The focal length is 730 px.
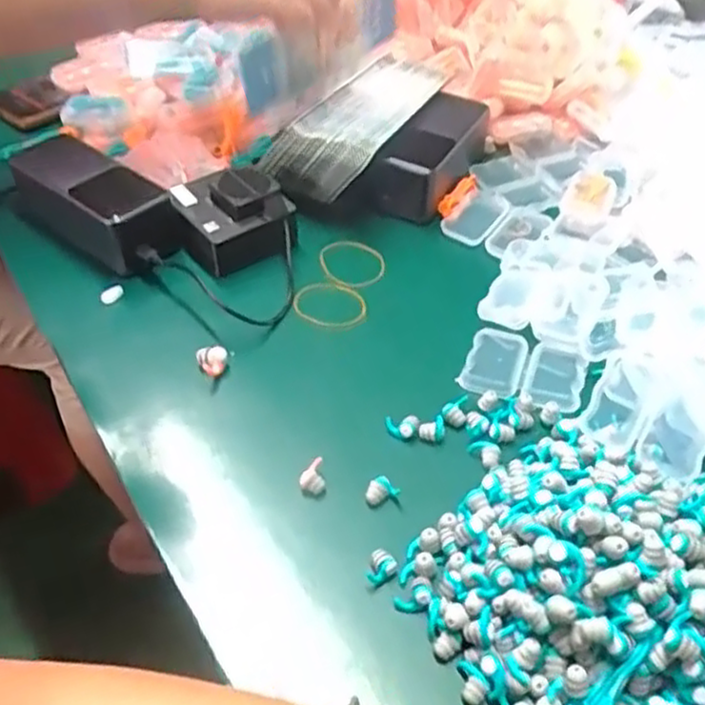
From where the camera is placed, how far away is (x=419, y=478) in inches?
16.32

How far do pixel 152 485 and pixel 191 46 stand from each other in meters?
0.44

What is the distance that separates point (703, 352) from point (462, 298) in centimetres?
16.0

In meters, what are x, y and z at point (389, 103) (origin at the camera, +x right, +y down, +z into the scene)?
(0.029, -0.193, 0.569)

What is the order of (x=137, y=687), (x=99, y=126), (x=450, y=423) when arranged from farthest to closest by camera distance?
(x=99, y=126) → (x=450, y=423) → (x=137, y=687)

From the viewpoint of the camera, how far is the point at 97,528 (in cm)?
116.3

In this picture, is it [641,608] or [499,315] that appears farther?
[499,315]

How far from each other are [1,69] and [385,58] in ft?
1.03

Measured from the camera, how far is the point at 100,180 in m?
0.53

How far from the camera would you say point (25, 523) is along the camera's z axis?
45.17 inches

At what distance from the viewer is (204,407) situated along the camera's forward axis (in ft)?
1.45

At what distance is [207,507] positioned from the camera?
0.40 m

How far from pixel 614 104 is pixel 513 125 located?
10.4cm

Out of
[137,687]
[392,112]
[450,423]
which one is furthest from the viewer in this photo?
[392,112]

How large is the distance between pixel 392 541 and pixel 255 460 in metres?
0.09

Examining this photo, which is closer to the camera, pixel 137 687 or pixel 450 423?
pixel 137 687

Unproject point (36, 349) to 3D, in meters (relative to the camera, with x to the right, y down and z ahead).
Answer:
(-0.363, -0.004, 0.857)

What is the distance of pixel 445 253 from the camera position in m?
0.55

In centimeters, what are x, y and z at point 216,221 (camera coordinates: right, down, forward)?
(-9.6, -9.3, 52.4)

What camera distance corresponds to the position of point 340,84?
60.6 cm

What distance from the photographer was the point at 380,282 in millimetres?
523

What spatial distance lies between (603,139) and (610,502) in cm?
39.7

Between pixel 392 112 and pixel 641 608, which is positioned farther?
pixel 392 112
